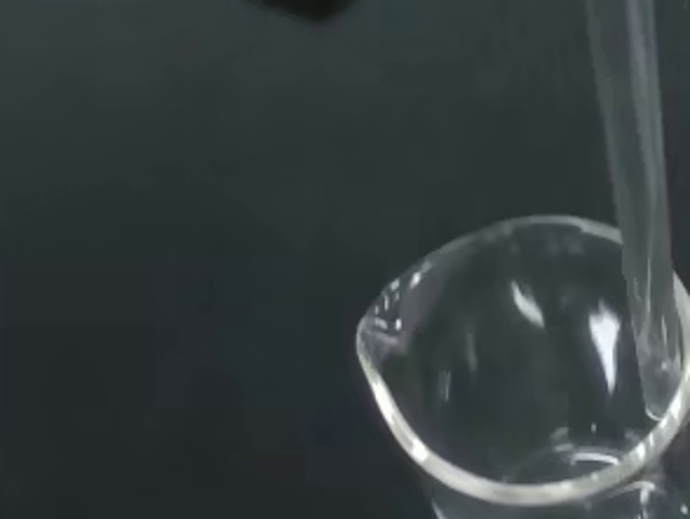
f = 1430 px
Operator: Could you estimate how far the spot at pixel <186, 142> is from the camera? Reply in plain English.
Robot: From the lens, the spot at pixel <186, 142> is about 0.513 metres away.
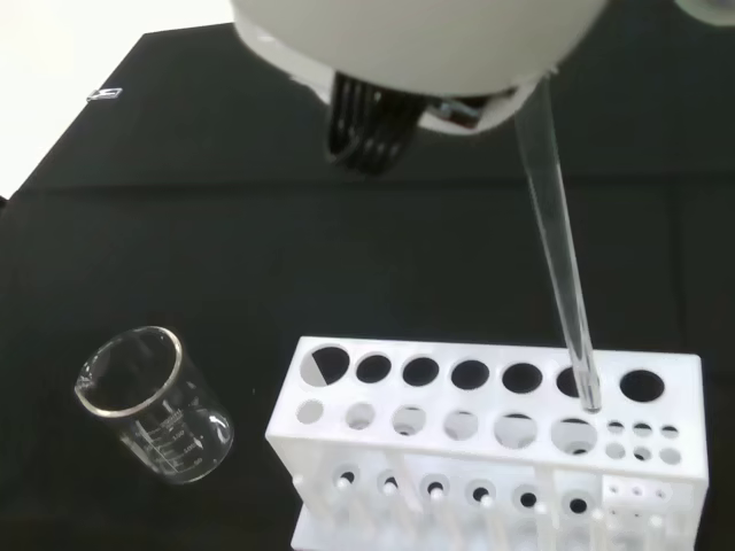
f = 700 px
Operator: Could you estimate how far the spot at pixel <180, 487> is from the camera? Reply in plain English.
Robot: From the lens, the spot at pixel <180, 487> is about 0.501 metres away.
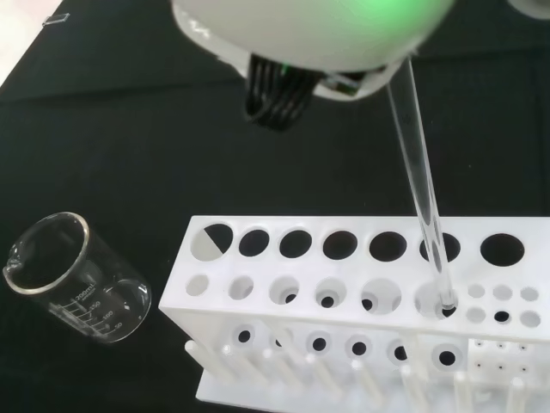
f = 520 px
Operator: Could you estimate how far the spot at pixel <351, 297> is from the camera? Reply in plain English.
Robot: From the lens, the spot at pixel <351, 297> is about 0.298 metres away.
